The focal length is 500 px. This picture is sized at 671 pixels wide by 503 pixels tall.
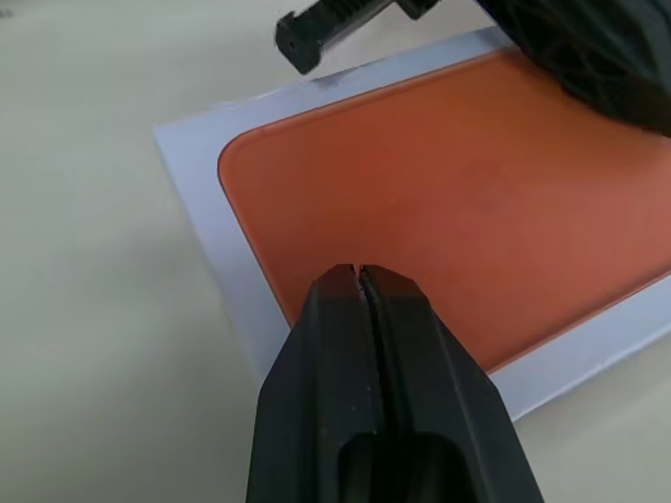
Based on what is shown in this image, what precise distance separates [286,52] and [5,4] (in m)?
0.107

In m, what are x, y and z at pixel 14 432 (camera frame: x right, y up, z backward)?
(-0.069, -0.039, -0.104)

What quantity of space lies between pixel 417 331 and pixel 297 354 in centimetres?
1.7

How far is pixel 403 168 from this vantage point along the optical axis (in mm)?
119

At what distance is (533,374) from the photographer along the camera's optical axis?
3.98 inches

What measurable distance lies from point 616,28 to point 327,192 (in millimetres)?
76

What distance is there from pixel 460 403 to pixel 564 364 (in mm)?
50

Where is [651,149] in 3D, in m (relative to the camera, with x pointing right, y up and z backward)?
(0.080, 0.026, -0.130)

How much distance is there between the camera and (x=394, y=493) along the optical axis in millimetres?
63

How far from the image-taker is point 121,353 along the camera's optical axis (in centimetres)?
11.2

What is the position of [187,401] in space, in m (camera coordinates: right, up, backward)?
(-0.032, -0.033, -0.107)

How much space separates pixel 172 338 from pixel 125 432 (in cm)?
2.2

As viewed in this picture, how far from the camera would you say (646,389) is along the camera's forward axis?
11.7 cm

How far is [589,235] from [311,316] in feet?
0.249

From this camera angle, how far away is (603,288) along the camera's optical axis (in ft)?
0.366

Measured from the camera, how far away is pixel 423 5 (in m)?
0.148

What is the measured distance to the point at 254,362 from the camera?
99 millimetres

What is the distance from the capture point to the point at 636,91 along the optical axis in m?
0.125
